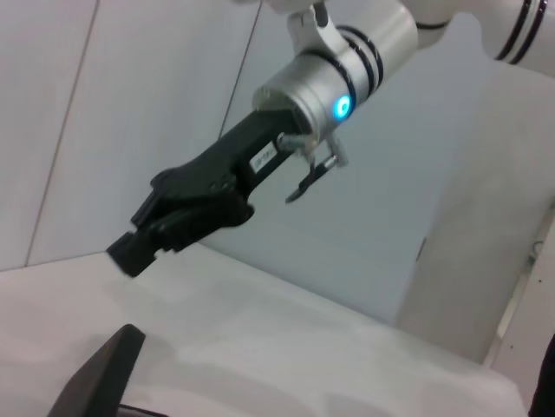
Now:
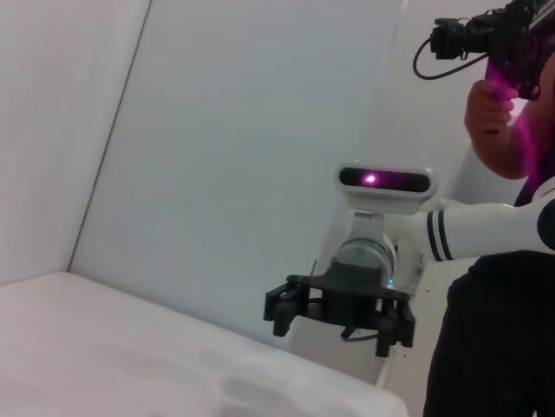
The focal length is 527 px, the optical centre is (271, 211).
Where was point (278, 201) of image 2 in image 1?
[388, 178]
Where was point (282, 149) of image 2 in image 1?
[394, 125]
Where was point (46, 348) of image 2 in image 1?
[174, 302]
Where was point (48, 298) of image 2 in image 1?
[172, 260]
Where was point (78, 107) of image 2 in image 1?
[202, 84]
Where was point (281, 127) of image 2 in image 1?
[394, 102]
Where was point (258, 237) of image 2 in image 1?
[367, 213]
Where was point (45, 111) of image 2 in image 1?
[174, 87]
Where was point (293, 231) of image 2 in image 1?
[402, 208]
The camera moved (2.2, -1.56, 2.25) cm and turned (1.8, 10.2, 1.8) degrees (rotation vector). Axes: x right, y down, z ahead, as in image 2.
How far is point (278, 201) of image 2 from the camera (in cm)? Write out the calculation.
Same point in image 1: (388, 178)
Lens distortion: small
Corrected for the turn = (388, 178) rotated by (-1.8, -10.2, -1.8) degrees = (291, 193)
Shift in x = 291 - 278 = 13 px
Pixels from centre = 291 - 271 = 20 px
Depth = (focal length * move right - pixels from centre * move ahead) / shift = (527 * 2.2 - 20 * 2.25) / 13 = (1159.4 - 45) / 13 = 1114.4 / 13 = 85.7 cm
